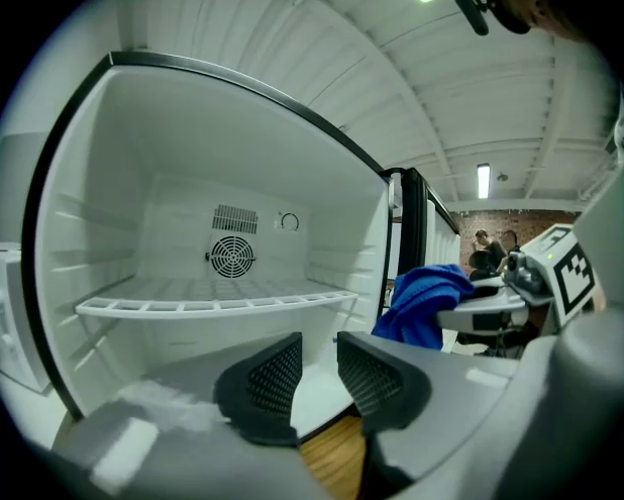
Can you see the round fan grille? (Y/N) Y
Does the camera see pixel 417,158 from a shorter distance than pixel 308,396? (Y/N) N
What is the direct line distance between pixel 219,252 and pixel 180,199? Roughly is fine. The straight-line distance between pixel 219,252 and pixel 180,199 is 123 millimetres.
